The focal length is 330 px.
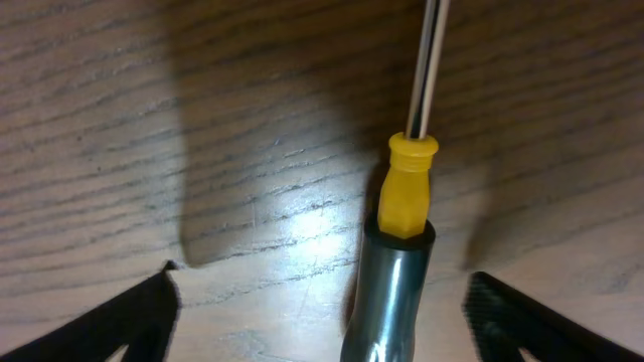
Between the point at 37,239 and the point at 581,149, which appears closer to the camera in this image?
the point at 581,149

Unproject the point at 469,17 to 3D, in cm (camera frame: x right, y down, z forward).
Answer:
(3.2, -3.4, 6.9)

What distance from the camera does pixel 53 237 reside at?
0.101 metres

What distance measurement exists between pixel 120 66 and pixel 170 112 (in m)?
0.014

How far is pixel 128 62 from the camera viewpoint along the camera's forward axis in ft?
0.246

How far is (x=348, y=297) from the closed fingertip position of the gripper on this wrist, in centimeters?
1.9

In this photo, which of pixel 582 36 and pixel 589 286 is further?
pixel 589 286

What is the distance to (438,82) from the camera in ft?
0.247

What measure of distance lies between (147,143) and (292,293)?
0.065 m

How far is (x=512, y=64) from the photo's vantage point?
0.239 feet

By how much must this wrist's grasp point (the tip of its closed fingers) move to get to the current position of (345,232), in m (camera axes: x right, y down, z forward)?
(0.008, -0.019, 0.002)

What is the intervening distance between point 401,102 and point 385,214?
0.027 metres

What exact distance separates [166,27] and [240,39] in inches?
0.65

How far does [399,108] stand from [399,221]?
27mm

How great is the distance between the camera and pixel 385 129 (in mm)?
81

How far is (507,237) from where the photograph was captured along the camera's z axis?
0.096 meters

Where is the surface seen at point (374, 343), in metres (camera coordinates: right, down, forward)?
(0.015, 0.045, 0.089)

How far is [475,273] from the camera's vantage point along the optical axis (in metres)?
0.094

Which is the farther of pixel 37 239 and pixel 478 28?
pixel 37 239

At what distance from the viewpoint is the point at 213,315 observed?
0.381 feet

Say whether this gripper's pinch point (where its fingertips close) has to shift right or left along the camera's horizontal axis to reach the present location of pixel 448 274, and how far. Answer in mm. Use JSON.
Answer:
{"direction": "right", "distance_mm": 41}

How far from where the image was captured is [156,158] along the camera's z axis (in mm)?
87

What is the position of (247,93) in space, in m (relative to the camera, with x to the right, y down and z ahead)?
(-0.017, -0.021, 0.078)

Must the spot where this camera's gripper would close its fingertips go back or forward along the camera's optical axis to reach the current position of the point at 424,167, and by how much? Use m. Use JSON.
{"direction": "back", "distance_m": 0.021}

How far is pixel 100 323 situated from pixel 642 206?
0.450 ft
